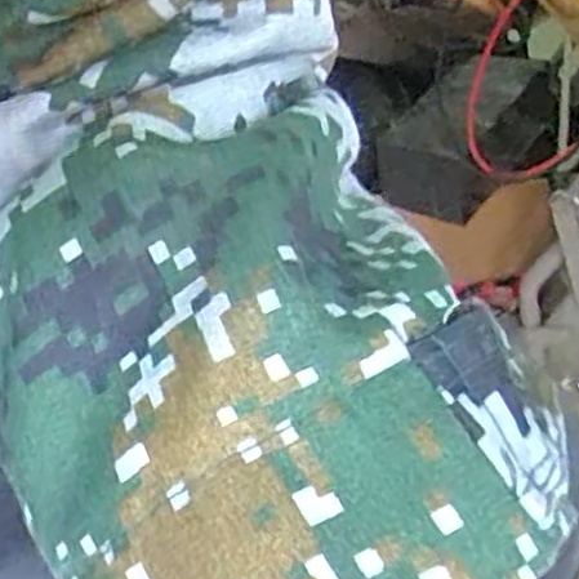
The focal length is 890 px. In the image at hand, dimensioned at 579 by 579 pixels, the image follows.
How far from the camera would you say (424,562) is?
16.4 centimetres

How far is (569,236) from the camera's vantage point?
2.598ft

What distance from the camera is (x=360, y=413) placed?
176mm

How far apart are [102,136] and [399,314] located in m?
0.08

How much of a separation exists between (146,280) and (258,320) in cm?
3.1

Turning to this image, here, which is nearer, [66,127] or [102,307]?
[102,307]

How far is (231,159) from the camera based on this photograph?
193 mm

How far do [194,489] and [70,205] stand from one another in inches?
2.77

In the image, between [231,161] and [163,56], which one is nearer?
[231,161]

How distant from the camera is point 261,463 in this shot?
171mm

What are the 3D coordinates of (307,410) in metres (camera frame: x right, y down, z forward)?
(0.003, 0.024, 0.174)

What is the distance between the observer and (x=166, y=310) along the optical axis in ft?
0.62

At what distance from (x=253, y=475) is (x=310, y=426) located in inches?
0.57

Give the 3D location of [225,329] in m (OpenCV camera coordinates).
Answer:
(-0.013, 0.008, 0.177)

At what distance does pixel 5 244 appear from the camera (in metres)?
0.20

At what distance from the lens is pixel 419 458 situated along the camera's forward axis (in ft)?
0.57

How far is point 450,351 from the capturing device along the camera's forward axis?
0.19m

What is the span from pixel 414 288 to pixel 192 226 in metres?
0.05

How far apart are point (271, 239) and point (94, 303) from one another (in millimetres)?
42

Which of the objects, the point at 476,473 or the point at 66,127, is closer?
the point at 476,473

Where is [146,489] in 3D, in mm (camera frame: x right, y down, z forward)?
(-29, 40, 176)
